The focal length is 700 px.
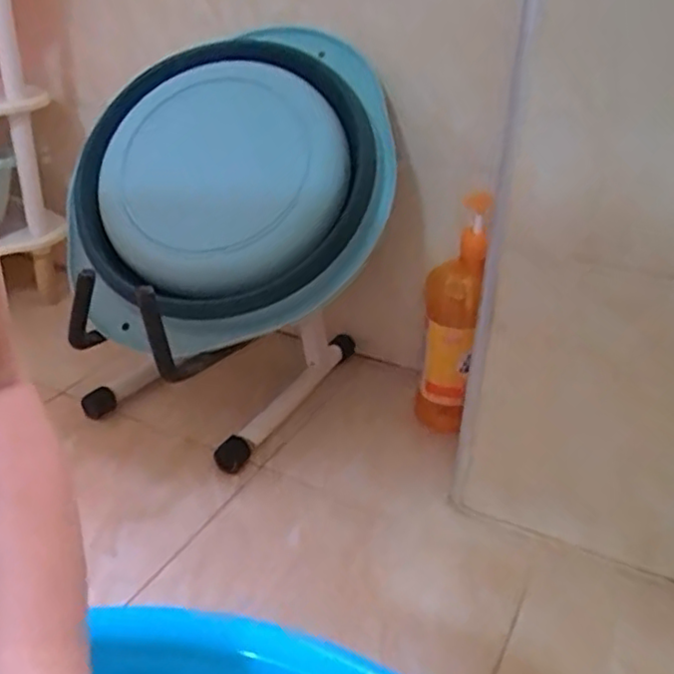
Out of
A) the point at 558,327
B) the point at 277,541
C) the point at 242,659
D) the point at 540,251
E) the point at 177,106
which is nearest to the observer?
the point at 242,659

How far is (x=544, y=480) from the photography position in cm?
68.0

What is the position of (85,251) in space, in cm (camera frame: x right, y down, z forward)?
(-27.3, -9.3, 75.9)

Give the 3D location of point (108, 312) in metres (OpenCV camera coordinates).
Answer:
(-0.245, -0.026, 0.749)

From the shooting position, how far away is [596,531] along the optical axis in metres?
0.665

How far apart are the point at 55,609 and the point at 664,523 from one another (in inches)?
21.84

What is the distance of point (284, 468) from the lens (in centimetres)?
77.3

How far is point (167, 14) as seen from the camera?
0.912m

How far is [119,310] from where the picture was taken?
747mm

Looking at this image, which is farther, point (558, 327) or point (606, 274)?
point (558, 327)

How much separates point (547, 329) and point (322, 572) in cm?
30.2

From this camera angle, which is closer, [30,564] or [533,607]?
[30,564]

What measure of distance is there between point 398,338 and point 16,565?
0.682 meters

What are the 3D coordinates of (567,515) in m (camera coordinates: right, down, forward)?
(0.223, 0.173, 0.675)

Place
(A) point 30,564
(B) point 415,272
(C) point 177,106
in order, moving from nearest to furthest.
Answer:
(A) point 30,564, (C) point 177,106, (B) point 415,272

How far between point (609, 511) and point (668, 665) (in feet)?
0.455

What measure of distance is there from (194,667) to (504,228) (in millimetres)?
394

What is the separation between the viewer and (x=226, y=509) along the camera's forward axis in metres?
0.706

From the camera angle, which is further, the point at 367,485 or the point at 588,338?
the point at 367,485

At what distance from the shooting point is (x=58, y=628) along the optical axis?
0.870ft

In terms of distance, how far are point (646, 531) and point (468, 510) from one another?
0.543 ft

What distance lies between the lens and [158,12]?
0.915 meters

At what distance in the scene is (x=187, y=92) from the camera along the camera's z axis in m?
0.749
